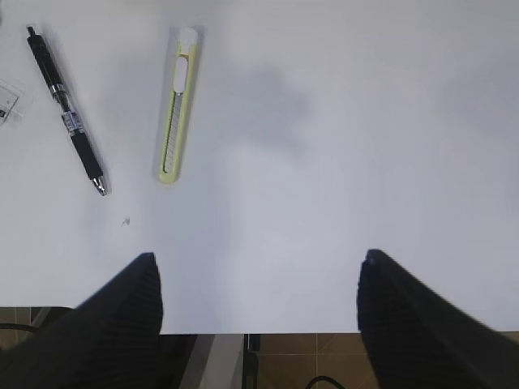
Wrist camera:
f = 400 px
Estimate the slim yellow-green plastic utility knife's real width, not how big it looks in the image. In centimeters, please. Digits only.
1.6
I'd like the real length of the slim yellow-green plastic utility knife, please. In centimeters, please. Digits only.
12.7
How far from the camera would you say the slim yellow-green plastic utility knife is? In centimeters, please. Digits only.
32.5
